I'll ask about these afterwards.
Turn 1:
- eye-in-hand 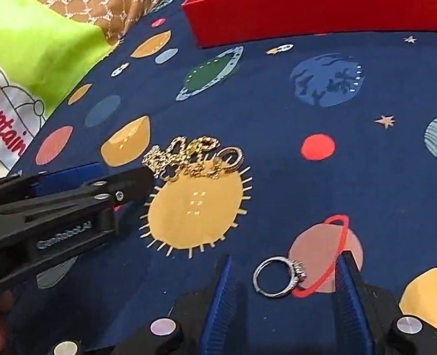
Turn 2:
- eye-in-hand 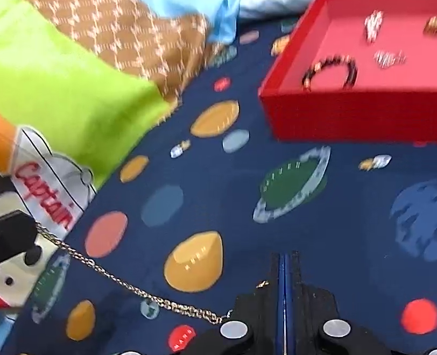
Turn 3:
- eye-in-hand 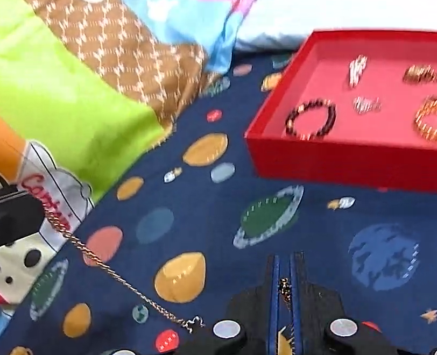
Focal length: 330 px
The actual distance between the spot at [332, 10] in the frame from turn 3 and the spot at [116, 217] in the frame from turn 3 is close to 44.3 cm.
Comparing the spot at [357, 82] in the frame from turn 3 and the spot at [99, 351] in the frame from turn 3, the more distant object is the spot at [357, 82] in the frame from turn 3.
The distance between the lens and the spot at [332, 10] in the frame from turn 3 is 47.1 cm.
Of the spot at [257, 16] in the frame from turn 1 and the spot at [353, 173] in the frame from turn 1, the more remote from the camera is the spot at [257, 16] in the frame from turn 1.
